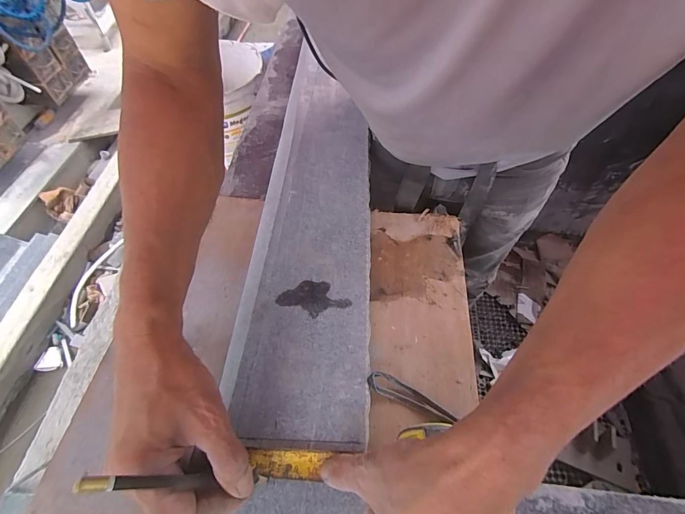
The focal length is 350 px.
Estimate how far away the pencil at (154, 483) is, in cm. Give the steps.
Edges: (73, 485), (216, 480)
Physical size across the view ≈ 9.5 cm
Size in pixels = √((216 - 73)² + (485 - 480)²) = 143 px
Depth = focal length × physical size / size in pixels = 350 × 9.5 / 143 = 23.3 cm
